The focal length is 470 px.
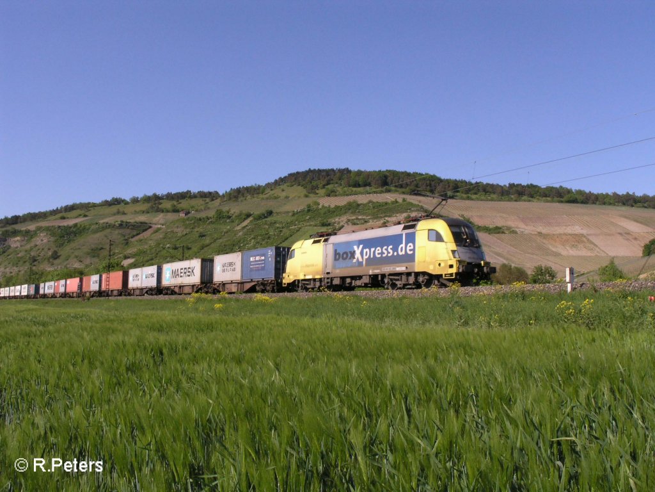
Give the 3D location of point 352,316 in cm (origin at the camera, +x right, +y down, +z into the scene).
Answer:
(84, 238, 1609)

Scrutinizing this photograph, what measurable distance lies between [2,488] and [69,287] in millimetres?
82678

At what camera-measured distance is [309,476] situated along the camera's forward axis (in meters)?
1.96

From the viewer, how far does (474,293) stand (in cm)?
2112

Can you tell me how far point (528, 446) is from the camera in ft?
6.56

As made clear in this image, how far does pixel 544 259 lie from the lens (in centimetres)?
6469

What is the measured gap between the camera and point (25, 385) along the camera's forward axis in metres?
4.10

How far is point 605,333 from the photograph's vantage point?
574cm

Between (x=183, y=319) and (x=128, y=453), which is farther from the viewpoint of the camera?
(x=183, y=319)

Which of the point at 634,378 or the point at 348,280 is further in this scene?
the point at 348,280

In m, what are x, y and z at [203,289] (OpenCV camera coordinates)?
(-13.44, 4.76, 51.41)

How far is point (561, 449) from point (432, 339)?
412 cm

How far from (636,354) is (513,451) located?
266 cm

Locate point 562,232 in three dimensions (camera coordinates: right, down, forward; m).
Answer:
(38.85, -2.27, 78.25)

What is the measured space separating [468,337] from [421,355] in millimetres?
1728

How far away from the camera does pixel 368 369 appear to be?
148 inches

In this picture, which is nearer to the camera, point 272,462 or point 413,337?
point 272,462

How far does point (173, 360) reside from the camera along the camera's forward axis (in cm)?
505

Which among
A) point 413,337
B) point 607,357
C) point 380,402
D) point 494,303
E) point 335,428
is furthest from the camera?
point 494,303

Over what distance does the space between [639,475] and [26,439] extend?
2891 mm

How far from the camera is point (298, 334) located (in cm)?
759

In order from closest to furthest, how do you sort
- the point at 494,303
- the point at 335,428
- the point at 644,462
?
the point at 644,462, the point at 335,428, the point at 494,303

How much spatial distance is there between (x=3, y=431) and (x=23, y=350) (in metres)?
4.35
